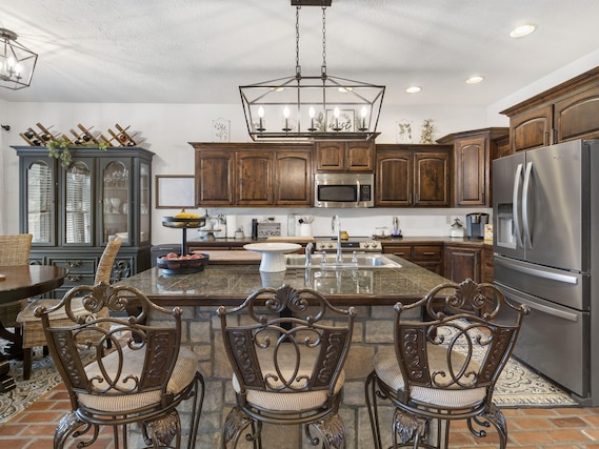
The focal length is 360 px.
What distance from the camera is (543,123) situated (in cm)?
282

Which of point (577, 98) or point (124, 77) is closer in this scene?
point (577, 98)

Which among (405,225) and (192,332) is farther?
(405,225)

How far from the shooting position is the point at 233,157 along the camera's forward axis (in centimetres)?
464

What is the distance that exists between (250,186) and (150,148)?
155cm

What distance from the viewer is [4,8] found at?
2.58 meters

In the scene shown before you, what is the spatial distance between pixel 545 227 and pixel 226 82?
3.43 metres

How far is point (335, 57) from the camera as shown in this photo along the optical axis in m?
3.36

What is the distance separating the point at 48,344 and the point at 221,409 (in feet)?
2.95

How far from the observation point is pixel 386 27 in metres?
2.79

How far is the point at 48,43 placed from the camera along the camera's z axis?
3121 mm

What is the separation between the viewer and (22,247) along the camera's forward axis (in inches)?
135

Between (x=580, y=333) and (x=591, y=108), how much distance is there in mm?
1522

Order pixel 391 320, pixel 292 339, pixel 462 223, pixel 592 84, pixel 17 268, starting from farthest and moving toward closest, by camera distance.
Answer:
pixel 462 223 > pixel 17 268 > pixel 592 84 > pixel 391 320 > pixel 292 339

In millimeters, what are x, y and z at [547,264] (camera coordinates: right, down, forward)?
(1798, 289, 2557)

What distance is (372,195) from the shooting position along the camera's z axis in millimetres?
4662

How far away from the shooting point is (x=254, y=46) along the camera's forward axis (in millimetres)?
3137

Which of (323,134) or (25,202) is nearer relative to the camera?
(323,134)

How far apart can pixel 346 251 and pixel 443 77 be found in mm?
2253

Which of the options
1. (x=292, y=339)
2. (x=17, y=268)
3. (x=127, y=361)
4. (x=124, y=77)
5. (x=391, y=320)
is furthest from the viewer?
(x=124, y=77)

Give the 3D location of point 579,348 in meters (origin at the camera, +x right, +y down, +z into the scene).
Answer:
(1.86, 0.82, 2.34)

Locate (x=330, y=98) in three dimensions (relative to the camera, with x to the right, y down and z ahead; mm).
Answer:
(393, -1624, 4570)

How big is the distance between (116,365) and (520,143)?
3.42 meters
